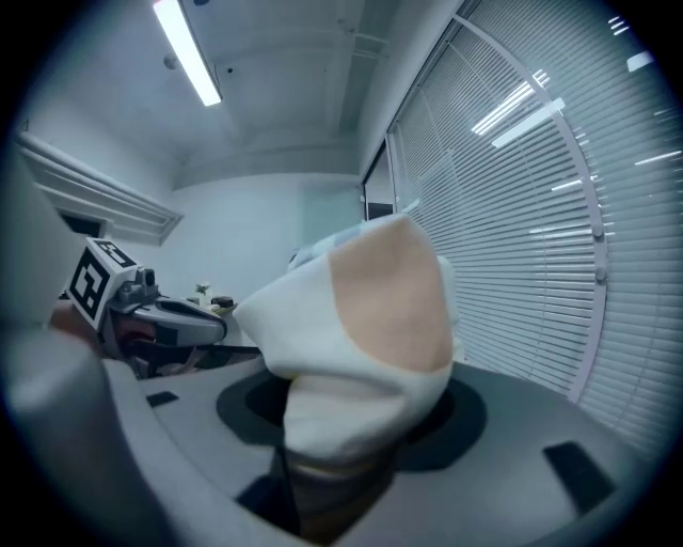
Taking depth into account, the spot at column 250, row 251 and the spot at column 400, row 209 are 179.7 cm apart.
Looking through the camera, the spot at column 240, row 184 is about 187.5 cm away.
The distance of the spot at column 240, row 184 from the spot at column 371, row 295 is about 263.3 cm.
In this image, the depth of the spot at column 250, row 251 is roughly 187.8 cm.
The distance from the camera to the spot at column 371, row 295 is 6.9 cm.
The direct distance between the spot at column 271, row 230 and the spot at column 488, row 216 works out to 207.7 cm.
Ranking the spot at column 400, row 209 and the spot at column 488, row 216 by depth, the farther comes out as the spot at column 400, row 209.
